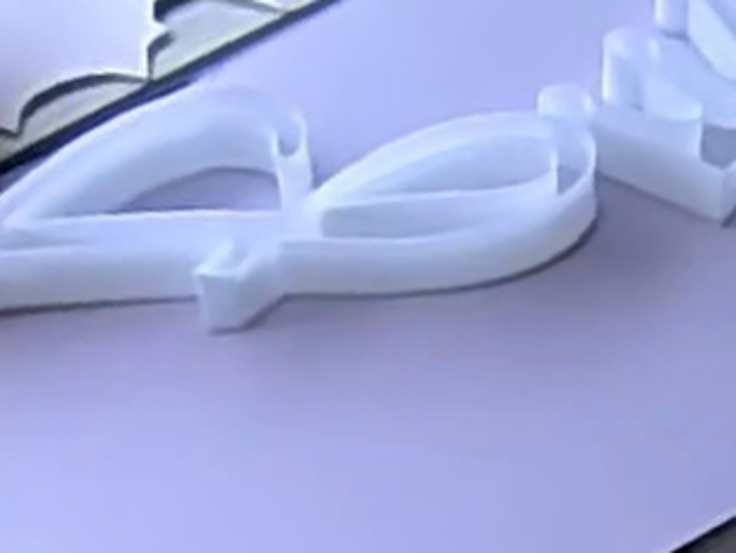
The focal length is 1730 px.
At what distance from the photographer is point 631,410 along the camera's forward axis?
929 mm

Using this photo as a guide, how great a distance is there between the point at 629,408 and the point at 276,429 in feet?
0.620

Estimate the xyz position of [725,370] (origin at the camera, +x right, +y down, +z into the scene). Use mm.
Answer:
(192, 50, 921)

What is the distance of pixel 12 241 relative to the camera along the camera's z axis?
0.945 m

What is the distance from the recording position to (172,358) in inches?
37.30

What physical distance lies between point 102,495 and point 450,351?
0.196m

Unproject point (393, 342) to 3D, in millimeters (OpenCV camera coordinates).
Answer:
(15, 36, 958)

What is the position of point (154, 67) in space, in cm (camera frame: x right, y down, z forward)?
(-12.4, -12.4, 108.4)

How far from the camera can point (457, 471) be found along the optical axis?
93.7cm

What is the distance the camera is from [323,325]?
96.0 cm

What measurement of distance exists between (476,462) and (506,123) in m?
0.188

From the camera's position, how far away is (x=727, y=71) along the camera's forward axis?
0.984 meters

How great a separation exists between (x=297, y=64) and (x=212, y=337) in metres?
0.202

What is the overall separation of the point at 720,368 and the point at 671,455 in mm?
54

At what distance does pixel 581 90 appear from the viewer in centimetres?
100.5

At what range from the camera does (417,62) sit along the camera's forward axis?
1040mm

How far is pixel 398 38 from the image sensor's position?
106.1 centimetres
